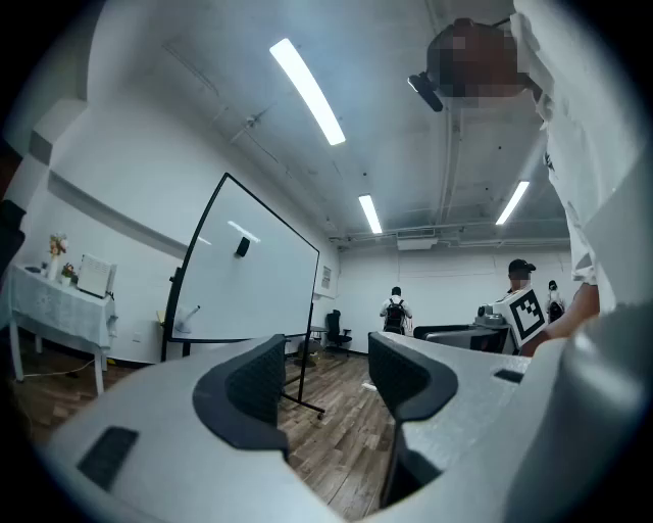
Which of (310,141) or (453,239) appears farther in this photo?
(453,239)

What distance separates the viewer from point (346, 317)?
164.62 inches

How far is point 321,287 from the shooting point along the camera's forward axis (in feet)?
12.775

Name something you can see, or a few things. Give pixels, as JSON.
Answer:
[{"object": "white table", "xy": [62, 306]}]

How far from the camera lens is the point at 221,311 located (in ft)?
2.352

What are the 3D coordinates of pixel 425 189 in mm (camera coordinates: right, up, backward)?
(1880, 1372, -2604)

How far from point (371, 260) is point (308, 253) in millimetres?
3229

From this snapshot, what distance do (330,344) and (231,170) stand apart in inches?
174.86

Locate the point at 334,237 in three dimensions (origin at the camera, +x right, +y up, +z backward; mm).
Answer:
(109, 612, -4315)

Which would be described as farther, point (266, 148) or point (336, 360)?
point (336, 360)

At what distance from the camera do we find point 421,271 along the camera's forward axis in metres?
3.793

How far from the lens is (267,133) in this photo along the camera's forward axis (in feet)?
6.039

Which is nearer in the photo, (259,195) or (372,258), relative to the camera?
(259,195)

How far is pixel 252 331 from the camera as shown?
89.5cm

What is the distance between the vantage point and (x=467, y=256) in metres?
3.368

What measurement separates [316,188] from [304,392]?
3.438m

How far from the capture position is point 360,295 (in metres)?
4.233

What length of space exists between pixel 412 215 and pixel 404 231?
445 mm
